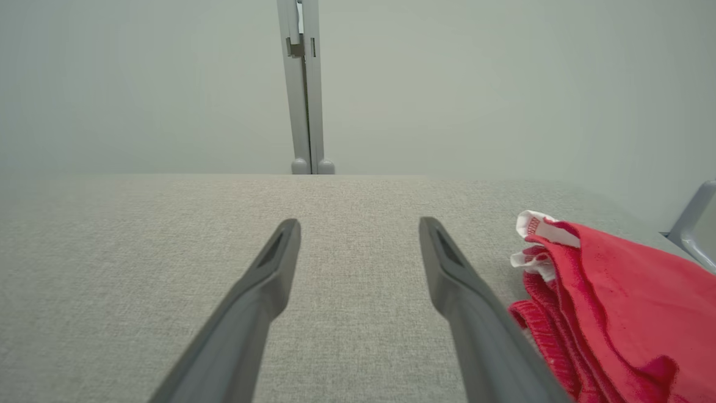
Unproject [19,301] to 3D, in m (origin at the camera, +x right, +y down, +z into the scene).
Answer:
(-0.243, 0.072, 0.197)

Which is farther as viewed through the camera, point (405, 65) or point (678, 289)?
point (405, 65)

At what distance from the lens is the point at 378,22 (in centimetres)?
58.9

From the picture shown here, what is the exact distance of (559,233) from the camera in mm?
196

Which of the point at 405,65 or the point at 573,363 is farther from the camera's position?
the point at 405,65

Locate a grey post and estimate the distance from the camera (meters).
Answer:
(300,77), 0.647 meters

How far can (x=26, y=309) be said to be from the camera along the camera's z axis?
7.52 inches

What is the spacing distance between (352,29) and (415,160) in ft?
1.059

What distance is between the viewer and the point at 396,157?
2.430ft

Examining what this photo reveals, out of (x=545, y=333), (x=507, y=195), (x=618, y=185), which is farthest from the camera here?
(x=618, y=185)

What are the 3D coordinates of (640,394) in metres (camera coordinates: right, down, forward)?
(0.116, 0.079, 0.120)

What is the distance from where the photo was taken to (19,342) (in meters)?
0.171

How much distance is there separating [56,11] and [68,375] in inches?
30.77

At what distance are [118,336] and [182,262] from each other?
0.068 m

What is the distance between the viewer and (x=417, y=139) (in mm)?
715

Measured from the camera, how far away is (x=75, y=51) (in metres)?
0.606

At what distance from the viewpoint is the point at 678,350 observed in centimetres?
13.5

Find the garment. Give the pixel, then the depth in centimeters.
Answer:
(630,315), 15.3 centimeters

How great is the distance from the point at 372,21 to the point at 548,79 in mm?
390
